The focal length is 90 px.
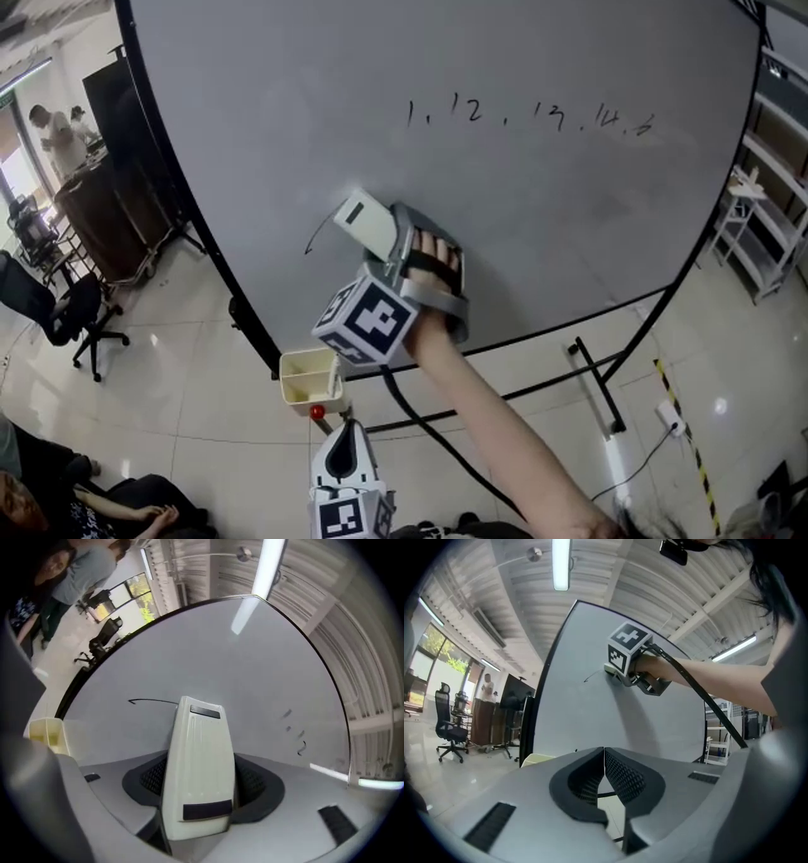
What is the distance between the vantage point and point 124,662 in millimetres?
126

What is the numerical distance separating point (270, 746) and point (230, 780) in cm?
8.2

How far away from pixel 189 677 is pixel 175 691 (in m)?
0.026

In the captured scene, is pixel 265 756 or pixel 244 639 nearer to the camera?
pixel 265 756

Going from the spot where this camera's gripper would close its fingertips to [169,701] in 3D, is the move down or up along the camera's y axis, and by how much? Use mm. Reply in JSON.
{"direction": "up", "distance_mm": 54}

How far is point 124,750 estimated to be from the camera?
10.0 centimetres

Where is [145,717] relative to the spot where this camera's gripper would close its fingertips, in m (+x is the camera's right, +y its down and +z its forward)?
(-0.067, -0.033, 0.004)

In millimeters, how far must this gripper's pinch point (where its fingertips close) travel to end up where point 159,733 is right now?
49

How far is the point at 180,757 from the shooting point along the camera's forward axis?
0.235ft

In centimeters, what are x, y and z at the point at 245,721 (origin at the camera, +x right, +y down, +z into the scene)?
(5.4, 2.5, 11.5)

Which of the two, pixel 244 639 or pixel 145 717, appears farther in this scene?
pixel 244 639

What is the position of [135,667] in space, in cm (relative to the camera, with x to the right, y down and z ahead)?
(-10.4, -5.3, 12.4)

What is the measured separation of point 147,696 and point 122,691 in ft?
0.153

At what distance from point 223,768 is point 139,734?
4.19 inches

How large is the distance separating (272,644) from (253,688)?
0.368 ft

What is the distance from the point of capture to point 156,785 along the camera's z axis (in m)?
0.060

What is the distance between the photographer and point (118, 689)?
117 millimetres

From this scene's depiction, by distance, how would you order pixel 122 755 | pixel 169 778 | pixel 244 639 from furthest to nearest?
pixel 244 639, pixel 122 755, pixel 169 778

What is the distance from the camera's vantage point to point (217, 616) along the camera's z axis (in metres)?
0.151

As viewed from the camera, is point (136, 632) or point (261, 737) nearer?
point (261, 737)

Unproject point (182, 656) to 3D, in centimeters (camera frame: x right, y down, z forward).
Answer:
(-3.0, -6.6, 13.0)

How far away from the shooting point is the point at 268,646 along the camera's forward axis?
0.461ft

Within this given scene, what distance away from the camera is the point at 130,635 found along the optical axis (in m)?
0.140

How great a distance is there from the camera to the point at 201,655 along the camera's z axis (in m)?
0.131

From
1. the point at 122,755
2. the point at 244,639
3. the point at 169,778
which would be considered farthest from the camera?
the point at 244,639

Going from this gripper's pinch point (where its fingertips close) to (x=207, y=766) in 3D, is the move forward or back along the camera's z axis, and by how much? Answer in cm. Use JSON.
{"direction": "back", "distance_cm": 3.5}

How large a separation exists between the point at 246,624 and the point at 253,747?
21.7cm
